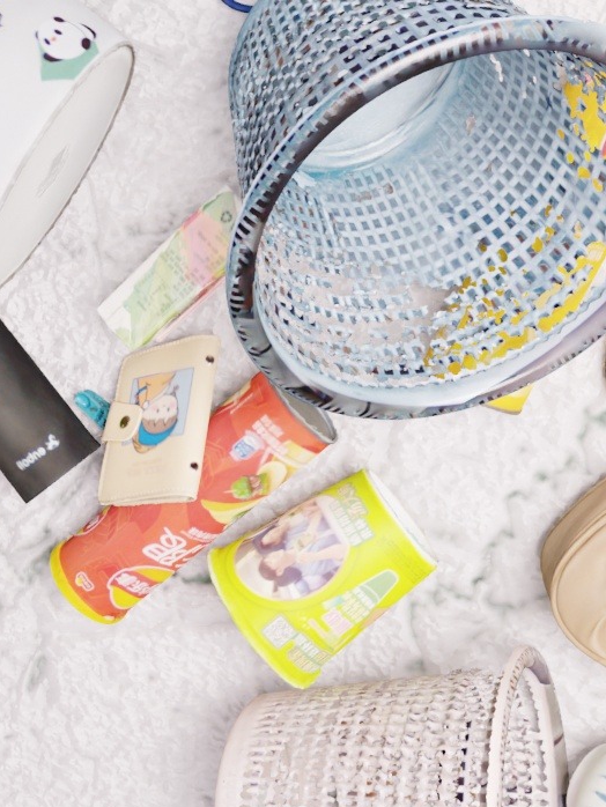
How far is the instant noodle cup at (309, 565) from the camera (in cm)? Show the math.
Edge pixels: (240, 631), (401, 507)
Actual size across the line of sight ~ 13.5 cm
Apparent size = sqrt((401 - 240)**2 + (631 - 507)**2) = 203 px
Focal length ~ 1060 px
Distance = focal length * actual size / apparent size = 1060 * 13.5 / 203 = 70.5 cm
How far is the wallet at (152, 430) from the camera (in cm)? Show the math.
Edge pixels: (167, 342), (146, 505)
Actual size across the line of sight ~ 11.0 cm
Apparent size = sqrt((167 - 146)**2 + (505 - 342)**2) = 164 px
Distance = focal length * actual size / apparent size = 1060 * 11.0 / 164 = 71.1 cm
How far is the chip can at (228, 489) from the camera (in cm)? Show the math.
Edge pixels: (65, 599), (302, 402)
Actual size across the line of sight ~ 21.3 cm
Apparent size = sqrt((302 - 65)**2 + (599 - 402)**2) = 308 px
Distance = focal length * actual size / apparent size = 1060 * 21.3 / 308 = 73.3 cm
